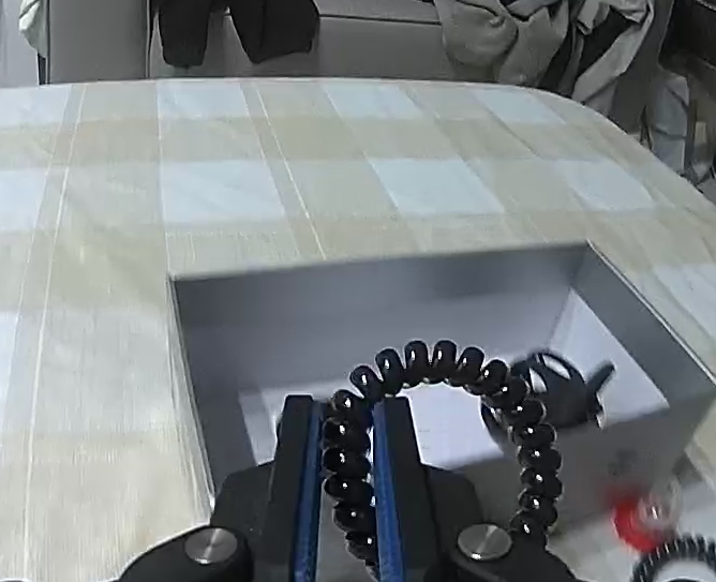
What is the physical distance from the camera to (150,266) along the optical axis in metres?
0.326

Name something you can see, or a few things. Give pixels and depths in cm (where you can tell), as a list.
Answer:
- checked cloth (2, 296): 28.9 cm
- red clip (640, 516): 22.8 cm
- black spiral hair tie (452, 371)
- open grey box (377, 291): 25.5 cm

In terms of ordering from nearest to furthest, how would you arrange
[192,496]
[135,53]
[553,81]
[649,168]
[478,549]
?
[478,549] < [192,496] < [649,168] < [135,53] < [553,81]

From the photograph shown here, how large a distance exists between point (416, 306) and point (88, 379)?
5.53 inches

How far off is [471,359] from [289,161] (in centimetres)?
33.2

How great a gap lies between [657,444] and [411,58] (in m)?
1.091

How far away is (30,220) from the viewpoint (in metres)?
0.342

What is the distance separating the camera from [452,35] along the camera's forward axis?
46.35 inches

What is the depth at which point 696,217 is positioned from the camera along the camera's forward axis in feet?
1.528

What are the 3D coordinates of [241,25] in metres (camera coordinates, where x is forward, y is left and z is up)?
(1.063, 0.201, 0.458)

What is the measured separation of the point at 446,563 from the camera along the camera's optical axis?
80 millimetres

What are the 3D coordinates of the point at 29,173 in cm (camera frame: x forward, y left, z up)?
(38.1, 21.0, 7.4)

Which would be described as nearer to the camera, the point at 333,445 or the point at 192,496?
the point at 333,445

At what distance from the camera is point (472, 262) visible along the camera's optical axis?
0.264 meters

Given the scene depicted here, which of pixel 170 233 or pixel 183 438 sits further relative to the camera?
pixel 170 233

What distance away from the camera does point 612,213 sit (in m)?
0.447

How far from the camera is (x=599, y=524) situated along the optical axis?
9.30 inches

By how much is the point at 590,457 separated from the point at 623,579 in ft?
0.201
